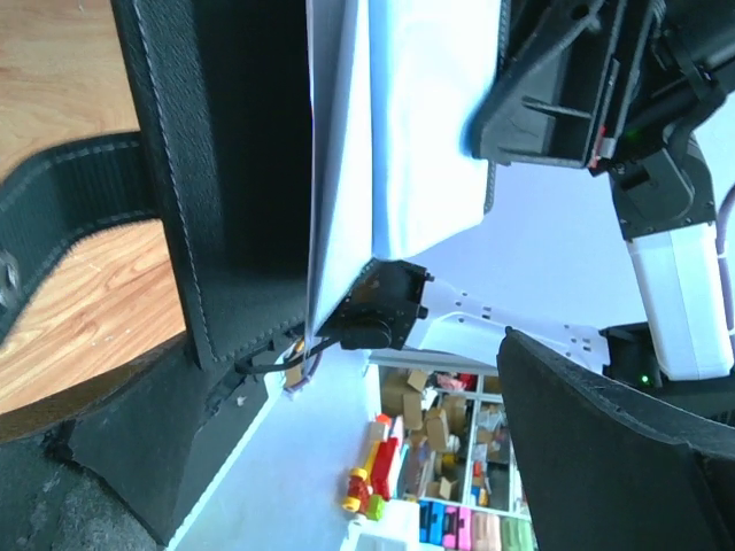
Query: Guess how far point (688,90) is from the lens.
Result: About 0.303 metres.
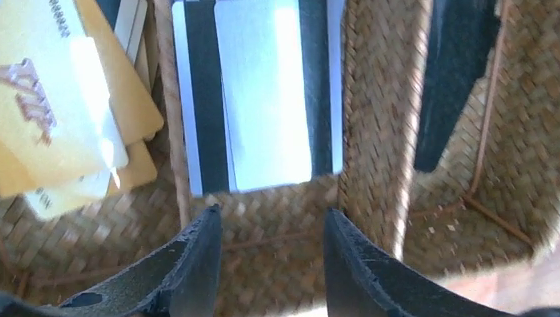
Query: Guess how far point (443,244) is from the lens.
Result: About 0.213 metres.
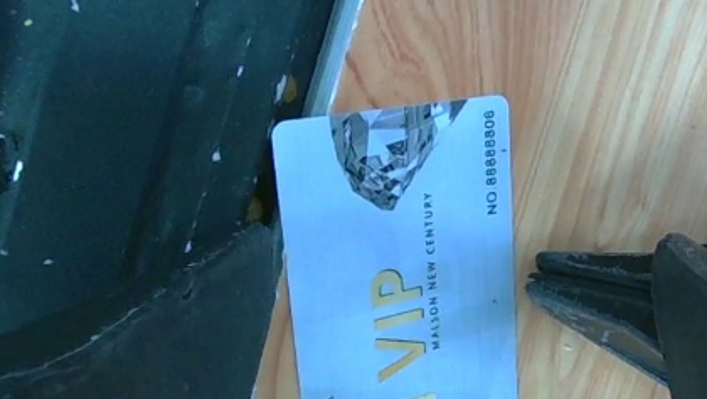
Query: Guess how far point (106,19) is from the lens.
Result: About 0.133 metres.
